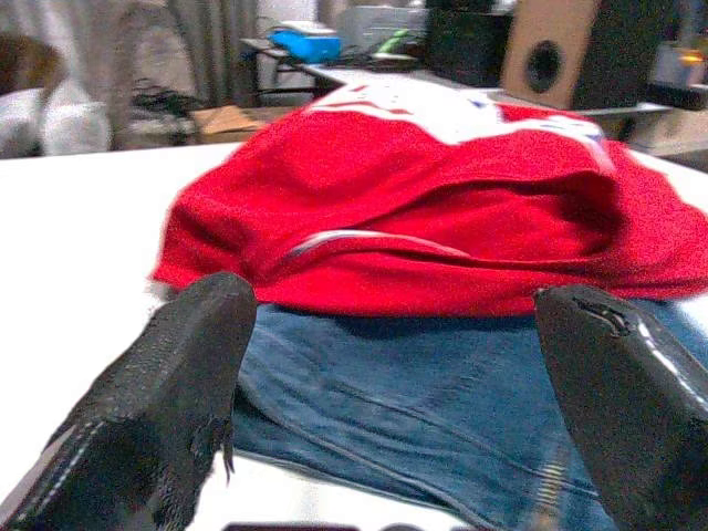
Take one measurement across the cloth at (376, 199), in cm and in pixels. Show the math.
True size ≈ 31.5 cm
Opposite edges: (177, 199), (679, 199)
Size in pixels = 679 − 177 = 502 px
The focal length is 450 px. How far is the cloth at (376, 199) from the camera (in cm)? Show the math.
Distance from the camera = focal length × true size / size in pixels = 450 × 31.5 / 502 = 28.2 cm
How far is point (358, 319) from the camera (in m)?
0.261
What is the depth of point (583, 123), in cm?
35.2
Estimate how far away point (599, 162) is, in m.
0.294
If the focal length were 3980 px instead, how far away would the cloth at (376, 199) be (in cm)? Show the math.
Distance from the camera = focal length × true size / size in pixels = 3980 × 31.5 / 502 = 249.7 cm
